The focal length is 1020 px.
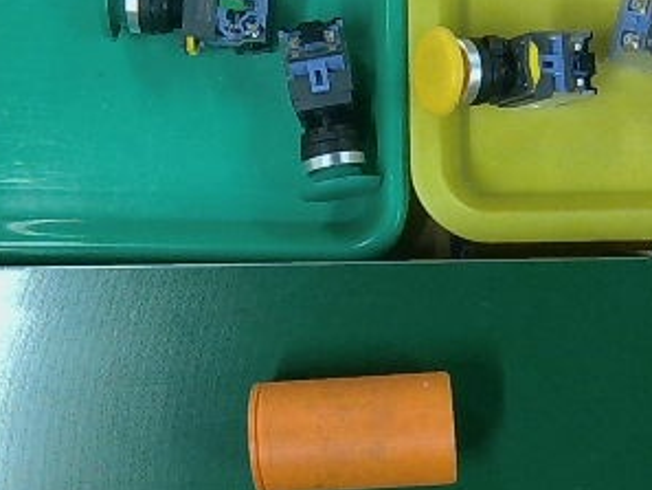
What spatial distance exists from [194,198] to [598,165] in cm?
19.7

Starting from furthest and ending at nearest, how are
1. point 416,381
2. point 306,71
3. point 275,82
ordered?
point 275,82 → point 306,71 → point 416,381

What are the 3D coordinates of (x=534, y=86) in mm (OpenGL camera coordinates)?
(91, 69, -447)

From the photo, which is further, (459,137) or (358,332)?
(459,137)

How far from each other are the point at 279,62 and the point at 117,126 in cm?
8.5

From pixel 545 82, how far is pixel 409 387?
15.0cm

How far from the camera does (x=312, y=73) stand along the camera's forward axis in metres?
0.466

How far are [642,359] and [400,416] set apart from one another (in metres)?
0.108

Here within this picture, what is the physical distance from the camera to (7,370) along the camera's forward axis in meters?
0.442

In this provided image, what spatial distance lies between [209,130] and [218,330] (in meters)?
0.115

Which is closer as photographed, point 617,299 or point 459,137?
point 617,299

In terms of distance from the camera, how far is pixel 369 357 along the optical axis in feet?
1.418

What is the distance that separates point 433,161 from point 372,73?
2.17 inches

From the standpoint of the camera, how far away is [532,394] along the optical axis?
16.76 inches

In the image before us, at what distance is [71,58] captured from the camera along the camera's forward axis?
509mm

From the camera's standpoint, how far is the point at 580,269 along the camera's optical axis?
0.423m

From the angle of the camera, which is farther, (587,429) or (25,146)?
(25,146)

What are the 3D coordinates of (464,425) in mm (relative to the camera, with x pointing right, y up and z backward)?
(59, -77, -429)

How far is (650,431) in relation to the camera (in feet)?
1.381

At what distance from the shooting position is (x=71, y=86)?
51.0 centimetres

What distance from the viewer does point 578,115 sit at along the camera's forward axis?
0.492 metres

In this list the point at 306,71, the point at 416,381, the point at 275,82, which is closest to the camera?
the point at 416,381

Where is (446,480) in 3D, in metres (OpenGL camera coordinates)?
(0.048, -0.094, -0.401)
